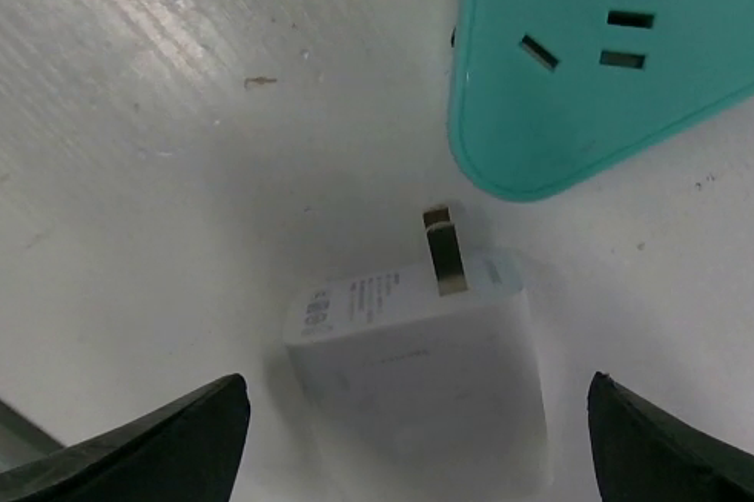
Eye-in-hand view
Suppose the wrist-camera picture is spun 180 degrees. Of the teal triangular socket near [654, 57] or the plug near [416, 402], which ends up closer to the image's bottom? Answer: The teal triangular socket.
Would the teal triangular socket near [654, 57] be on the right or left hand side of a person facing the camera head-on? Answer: Left.
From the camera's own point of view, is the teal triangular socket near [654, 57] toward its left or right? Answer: Right.
